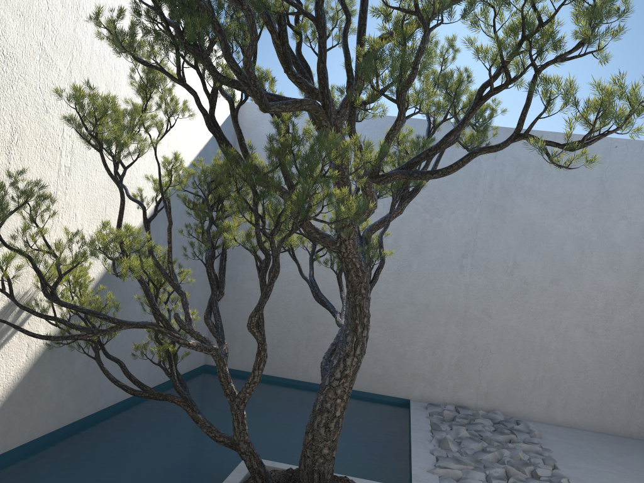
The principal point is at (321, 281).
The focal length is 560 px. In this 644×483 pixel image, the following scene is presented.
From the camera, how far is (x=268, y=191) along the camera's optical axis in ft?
6.32

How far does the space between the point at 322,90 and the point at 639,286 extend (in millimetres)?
4304

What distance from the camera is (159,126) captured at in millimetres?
2906

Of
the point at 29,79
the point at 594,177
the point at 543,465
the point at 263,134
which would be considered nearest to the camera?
the point at 29,79

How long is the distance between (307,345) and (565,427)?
258 cm

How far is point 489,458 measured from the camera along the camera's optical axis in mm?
3922

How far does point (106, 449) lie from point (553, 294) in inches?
162

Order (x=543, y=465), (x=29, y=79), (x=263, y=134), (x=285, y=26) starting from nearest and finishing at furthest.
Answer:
(x=285, y=26), (x=29, y=79), (x=543, y=465), (x=263, y=134)

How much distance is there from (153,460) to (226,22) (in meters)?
2.43

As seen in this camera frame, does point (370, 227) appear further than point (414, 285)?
No

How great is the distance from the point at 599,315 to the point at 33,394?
4739 mm

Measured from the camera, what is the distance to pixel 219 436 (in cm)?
285

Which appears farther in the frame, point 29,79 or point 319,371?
point 319,371

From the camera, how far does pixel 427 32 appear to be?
61.7 inches

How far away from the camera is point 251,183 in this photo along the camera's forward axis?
2.07 metres

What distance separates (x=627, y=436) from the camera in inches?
205

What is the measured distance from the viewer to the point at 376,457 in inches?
150

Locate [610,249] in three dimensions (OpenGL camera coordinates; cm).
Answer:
(270, 30, -521)

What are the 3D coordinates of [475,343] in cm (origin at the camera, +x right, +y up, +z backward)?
(149, -60, -541)

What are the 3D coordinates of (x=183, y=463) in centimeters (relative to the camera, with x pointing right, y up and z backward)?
(-80, -106, -323)

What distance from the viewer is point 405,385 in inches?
217

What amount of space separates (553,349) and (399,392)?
1.52 metres

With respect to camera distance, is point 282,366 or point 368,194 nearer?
point 368,194
